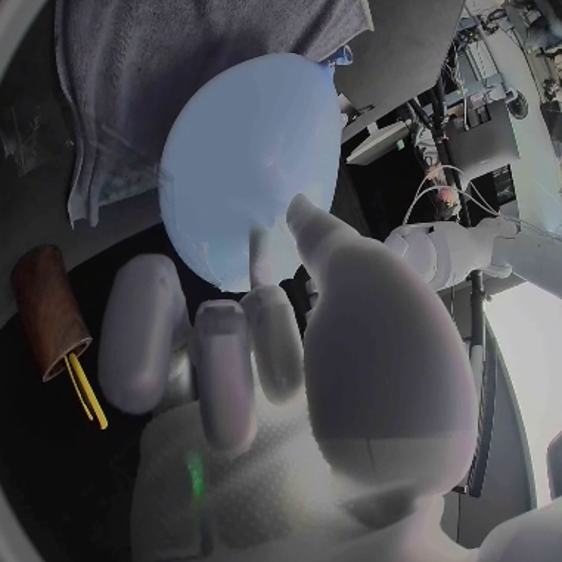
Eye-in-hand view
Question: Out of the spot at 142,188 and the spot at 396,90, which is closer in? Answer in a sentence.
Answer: Of the spot at 142,188 and the spot at 396,90, the shallower in depth is the spot at 142,188.

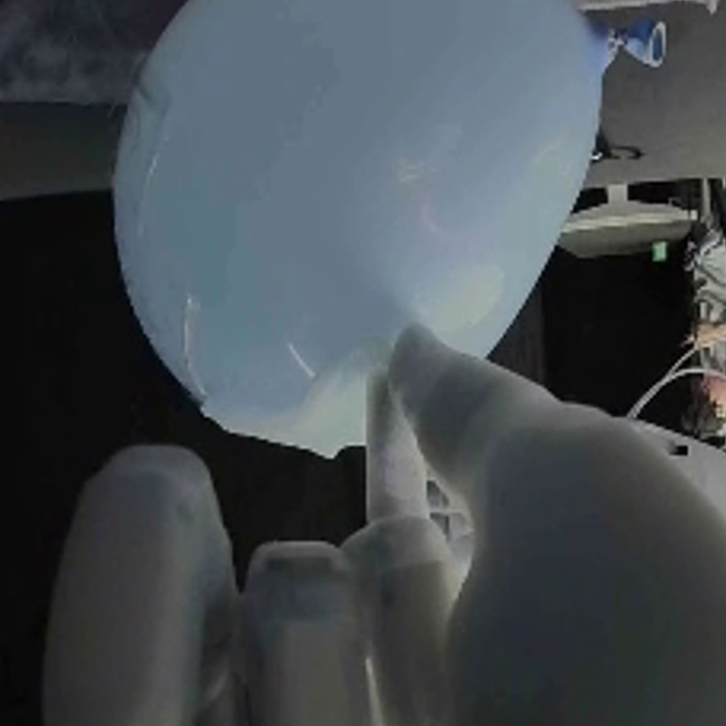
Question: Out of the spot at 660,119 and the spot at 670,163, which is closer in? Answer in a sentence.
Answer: Of the spot at 660,119 and the spot at 670,163, the shallower in depth is the spot at 660,119.

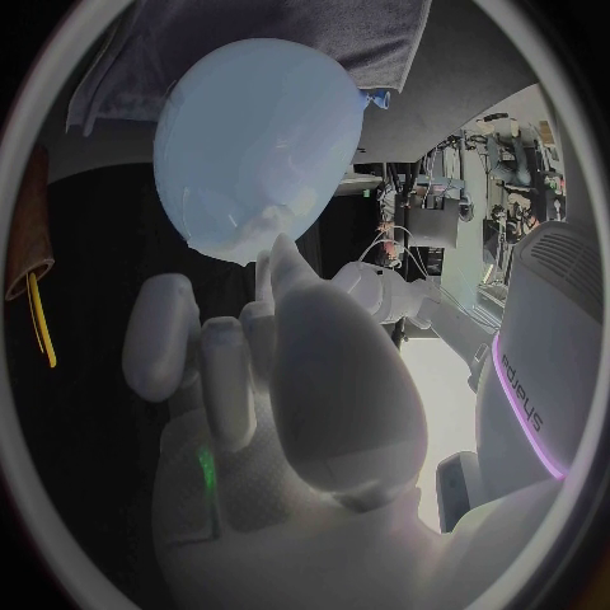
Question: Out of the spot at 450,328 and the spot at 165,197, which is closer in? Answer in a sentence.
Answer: Of the spot at 450,328 and the spot at 165,197, the shallower in depth is the spot at 165,197.

